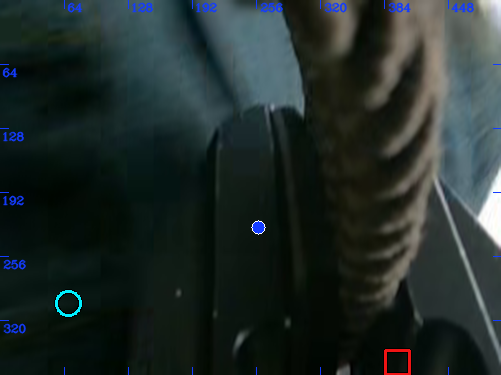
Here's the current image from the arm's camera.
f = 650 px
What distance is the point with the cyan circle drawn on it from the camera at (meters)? ~0.079m
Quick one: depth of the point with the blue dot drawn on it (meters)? ~0.065m
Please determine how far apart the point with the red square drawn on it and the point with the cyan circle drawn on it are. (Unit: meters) ~0.039m
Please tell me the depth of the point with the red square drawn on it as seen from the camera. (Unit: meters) ~0.062m
